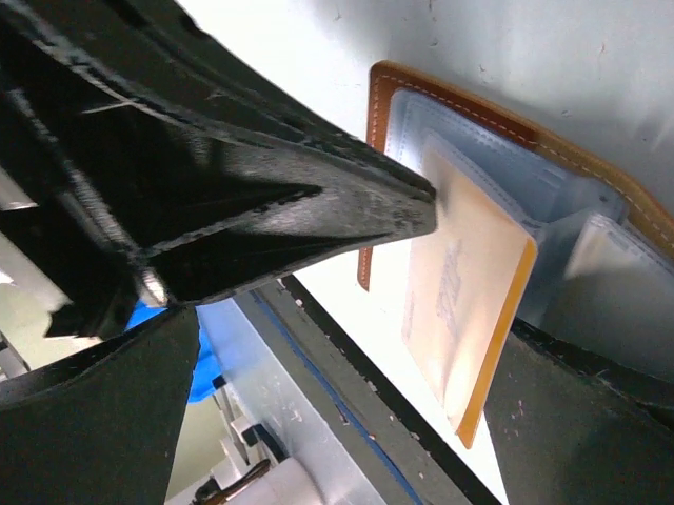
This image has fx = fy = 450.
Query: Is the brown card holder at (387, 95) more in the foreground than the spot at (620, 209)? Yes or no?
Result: no
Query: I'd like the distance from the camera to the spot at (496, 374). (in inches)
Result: The camera is 4.7 inches from the spot at (496, 374).
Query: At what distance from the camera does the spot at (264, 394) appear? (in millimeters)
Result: That's 546 millimeters.
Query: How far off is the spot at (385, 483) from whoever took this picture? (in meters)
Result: About 0.312 meters.
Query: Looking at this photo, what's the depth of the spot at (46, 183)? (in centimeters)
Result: Its depth is about 9.5 centimeters.
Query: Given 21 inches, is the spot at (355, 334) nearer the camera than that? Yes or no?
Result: yes
